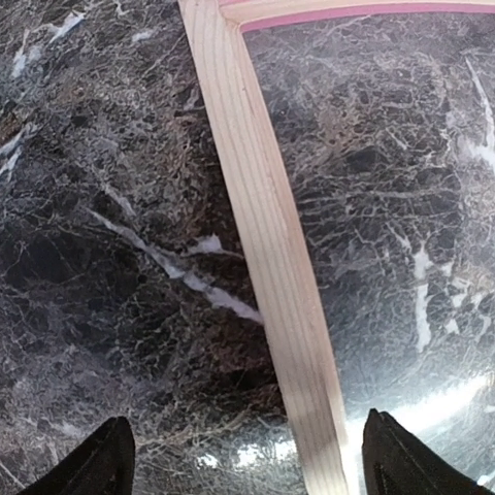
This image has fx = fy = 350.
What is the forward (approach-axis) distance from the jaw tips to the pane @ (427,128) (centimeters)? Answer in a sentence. Looking down the gripper's axis, the fingertips are behind the pane @ (427,128) by 6.8cm.
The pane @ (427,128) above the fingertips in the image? Yes.
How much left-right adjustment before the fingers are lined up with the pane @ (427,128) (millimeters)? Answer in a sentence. With respect to the gripper tips, the lateral displacement of the pane @ (427,128) is 71mm right.
